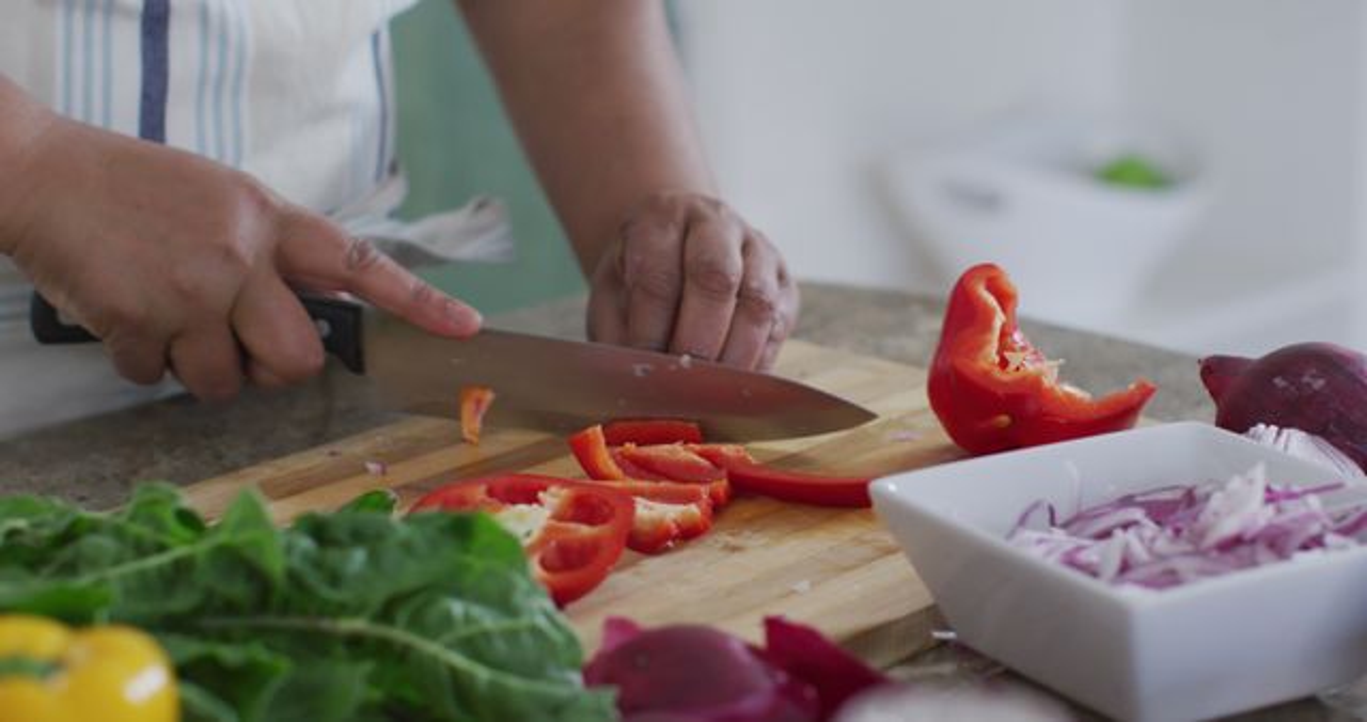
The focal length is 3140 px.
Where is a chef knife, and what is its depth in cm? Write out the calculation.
Location: (543, 377)
Edge pixels: (30, 312), (870, 415)
Apparent size = √((870 − 30)² + (415 − 312)²) = 846 px
Real size ≈ 32.5 cm
Distance from the camera = focal length × real size ÷ apparent size = 3140 × 32.5 ÷ 846 = 120.6 cm
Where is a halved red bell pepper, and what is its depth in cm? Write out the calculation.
Location: (1011, 377)
Edge pixels: (943, 327), (1118, 430)
Apparent size = √((1118 − 943)² + (430 − 327)²) = 203 px
Real size ≈ 7.6 cm
Distance from the camera = focal length × real size ÷ apparent size = 3140 × 7.6 ÷ 203 = 117.6 cm
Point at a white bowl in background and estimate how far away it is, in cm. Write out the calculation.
Location: (1049, 210)
Edge pixels: (887, 184), (1186, 231)
Apparent size = √((1186 − 887)² + (231 − 184)²) = 303 px
Real size ≈ 22.7 cm
Distance from the camera = focal length × real size ÷ apparent size = 3140 × 22.7 ÷ 303 = 235.2 cm
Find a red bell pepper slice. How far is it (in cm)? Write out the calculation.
Location: (560, 528)
Edge pixels: (445, 485), (620, 552)
Apparent size = √((620 − 445)² + (552 − 485)²) = 187 px
Real size ≈ 6.4 cm
Distance from the camera = focal length × real size ÷ apparent size = 3140 × 6.4 ÷ 187 = 107.5 cm
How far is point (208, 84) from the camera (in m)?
1.280
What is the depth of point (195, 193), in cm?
117.4
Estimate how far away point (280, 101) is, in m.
1.311
